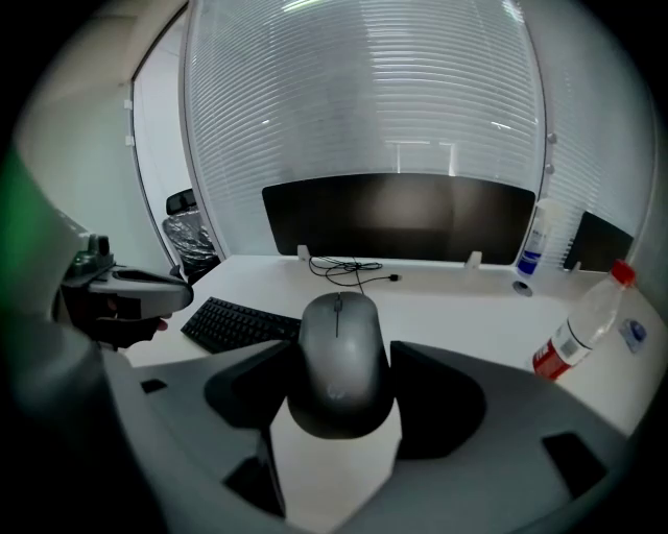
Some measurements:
Q: depth from camera for the grey mouse at pixel column 339, row 365
[mm]
A: Maybe 80 mm.
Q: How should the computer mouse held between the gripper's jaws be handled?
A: It should be held gently by its sides and moved without pulling on its cable.
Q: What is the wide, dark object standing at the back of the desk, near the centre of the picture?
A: A computer monitor.
Q: How far is it from pixel column 420, row 237 over to the grey mouse at pixel column 339, row 365? [mm]
A: Around 409 mm, point to point.
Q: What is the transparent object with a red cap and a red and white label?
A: It is a plastic bottle.
